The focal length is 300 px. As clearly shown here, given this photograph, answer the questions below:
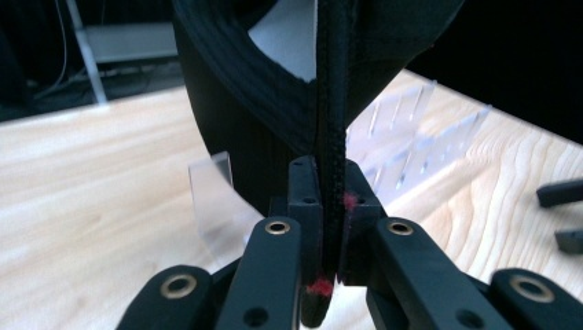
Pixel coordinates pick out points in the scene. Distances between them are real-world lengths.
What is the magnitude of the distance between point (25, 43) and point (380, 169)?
6.030ft

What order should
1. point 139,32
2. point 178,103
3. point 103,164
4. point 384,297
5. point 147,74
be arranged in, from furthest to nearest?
point 147,74 → point 139,32 → point 178,103 → point 103,164 → point 384,297

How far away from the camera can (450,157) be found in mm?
318

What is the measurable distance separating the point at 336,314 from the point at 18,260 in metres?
0.209

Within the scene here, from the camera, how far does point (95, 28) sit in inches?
53.35

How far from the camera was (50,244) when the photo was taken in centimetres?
20.3

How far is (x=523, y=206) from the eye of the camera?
29.4 cm

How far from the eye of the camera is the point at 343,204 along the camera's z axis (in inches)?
3.17

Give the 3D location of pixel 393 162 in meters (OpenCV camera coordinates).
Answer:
(0.075, -0.003, 0.220)

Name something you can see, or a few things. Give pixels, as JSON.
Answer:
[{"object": "clear plastic rack", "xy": [413, 129]}]

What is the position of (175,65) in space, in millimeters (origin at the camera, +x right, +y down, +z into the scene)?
(-815, -705, 2049)

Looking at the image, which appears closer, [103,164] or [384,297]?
[384,297]

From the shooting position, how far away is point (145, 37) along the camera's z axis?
1516mm

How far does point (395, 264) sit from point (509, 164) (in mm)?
375

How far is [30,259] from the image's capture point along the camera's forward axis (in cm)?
19.3

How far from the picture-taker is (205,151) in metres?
0.301

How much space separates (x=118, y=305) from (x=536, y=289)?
204 millimetres

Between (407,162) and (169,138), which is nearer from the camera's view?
(407,162)
